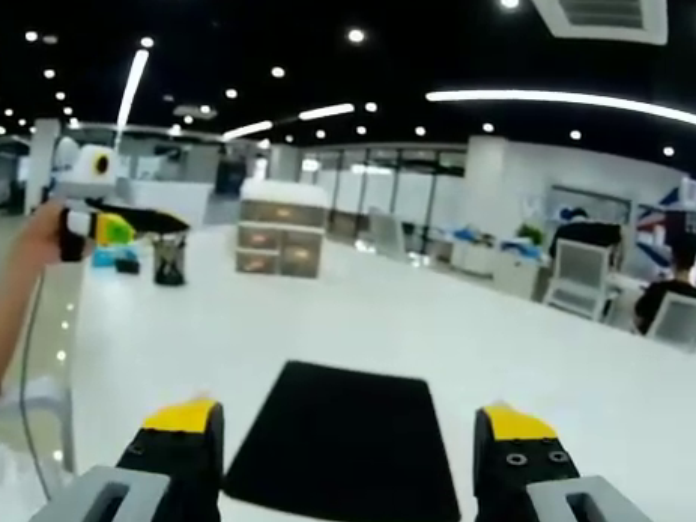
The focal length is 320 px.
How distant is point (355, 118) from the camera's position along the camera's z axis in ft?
17.981

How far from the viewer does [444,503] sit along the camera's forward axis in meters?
0.213

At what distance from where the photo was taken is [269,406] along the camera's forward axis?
1.088ft

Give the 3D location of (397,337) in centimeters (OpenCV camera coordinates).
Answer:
(9.1, 14.2, 57.4)

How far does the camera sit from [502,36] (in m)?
2.248

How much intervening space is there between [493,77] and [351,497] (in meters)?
4.181

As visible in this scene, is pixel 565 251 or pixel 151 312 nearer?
pixel 151 312

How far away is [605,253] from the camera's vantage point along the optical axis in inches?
64.95

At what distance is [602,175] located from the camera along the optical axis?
369.4 centimetres

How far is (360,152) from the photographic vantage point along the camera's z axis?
5.628 meters

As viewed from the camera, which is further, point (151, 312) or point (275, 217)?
point (275, 217)

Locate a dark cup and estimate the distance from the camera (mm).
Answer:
[169,259], 659 mm

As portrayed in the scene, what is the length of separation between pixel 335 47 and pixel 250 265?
3464 mm

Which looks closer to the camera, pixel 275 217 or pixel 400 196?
pixel 275 217

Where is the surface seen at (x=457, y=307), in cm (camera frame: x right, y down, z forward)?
(28.7, 12.3, 79.8)

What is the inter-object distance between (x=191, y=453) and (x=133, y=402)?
301mm

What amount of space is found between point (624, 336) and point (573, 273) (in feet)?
4.952

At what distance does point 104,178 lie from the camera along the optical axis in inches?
11.24
